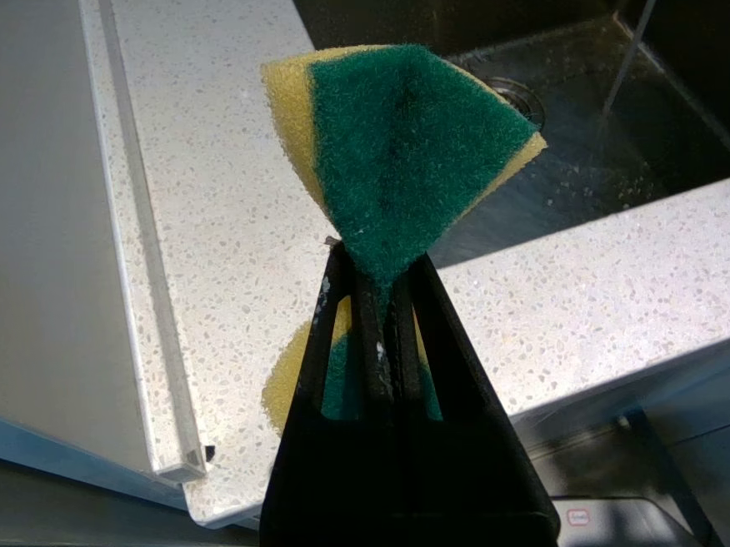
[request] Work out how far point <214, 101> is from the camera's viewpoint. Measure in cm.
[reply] 41.5 centimetres
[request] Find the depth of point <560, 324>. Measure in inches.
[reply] 13.0 inches
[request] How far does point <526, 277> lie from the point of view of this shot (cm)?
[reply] 34.5 centimetres
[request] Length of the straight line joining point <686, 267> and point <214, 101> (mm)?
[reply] 349 millimetres
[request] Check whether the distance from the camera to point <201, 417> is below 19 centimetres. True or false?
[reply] False
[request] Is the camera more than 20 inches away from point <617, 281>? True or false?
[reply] False
